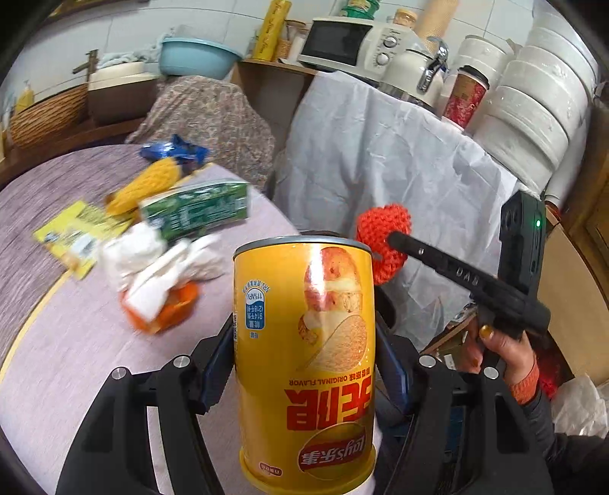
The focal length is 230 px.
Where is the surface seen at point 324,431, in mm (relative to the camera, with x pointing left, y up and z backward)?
(-7, -64, -67)

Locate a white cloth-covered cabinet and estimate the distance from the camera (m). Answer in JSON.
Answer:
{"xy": [400, 171], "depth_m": 0.492}

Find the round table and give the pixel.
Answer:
(76,343)

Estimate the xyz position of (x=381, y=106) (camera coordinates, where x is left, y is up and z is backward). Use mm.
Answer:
(-194, 378, -484)

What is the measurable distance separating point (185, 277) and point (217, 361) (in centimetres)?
10.2

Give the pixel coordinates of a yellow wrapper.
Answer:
(72,232)

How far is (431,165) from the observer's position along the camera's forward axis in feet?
1.448

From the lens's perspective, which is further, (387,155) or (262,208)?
(387,155)

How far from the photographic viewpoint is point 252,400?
7.6cm

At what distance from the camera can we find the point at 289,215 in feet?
2.532

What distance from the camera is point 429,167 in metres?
0.445

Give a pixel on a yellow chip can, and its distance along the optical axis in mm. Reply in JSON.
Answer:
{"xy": [305, 358], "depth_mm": 74}

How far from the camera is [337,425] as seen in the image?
68mm

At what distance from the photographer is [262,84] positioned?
100.5 centimetres

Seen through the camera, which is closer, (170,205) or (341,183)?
(170,205)

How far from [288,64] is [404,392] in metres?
0.962

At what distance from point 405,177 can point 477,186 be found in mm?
171

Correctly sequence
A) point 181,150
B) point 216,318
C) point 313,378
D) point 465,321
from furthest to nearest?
1. point 465,321
2. point 181,150
3. point 216,318
4. point 313,378

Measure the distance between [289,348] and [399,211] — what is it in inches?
7.77

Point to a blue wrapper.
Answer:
(175, 152)

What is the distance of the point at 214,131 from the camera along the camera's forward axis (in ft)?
2.223

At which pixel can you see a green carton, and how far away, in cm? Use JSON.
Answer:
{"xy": [194, 209], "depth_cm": 20.9}

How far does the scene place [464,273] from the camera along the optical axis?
0.463 feet
